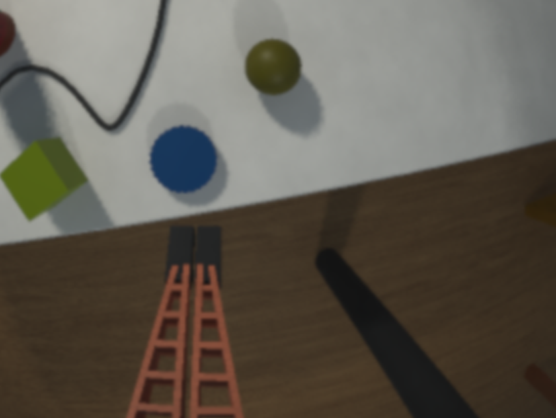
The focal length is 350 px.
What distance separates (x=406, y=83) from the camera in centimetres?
26.8

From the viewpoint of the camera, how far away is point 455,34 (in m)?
0.265

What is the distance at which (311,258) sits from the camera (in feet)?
3.858

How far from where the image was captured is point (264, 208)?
1.103 meters

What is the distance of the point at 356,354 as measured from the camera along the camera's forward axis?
52.13 inches

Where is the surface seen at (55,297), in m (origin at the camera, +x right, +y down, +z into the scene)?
(-0.782, 0.340, 1.057)

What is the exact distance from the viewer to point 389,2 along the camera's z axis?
0.249 metres

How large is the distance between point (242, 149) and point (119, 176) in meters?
0.096

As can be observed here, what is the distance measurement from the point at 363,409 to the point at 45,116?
1676 millimetres

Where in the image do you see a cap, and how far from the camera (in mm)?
[184,159], 240 mm

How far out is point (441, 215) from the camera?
123.4 cm

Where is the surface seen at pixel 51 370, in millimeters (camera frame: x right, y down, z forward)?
(-892, 695, 1129)

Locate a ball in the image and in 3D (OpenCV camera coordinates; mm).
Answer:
(274, 67), at (-1, -89, 209)

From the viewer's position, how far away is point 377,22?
25.1 cm

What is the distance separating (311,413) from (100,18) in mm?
1591

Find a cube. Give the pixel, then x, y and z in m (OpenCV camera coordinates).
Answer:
(41, 176), at (-0.157, -0.019, 0.196)
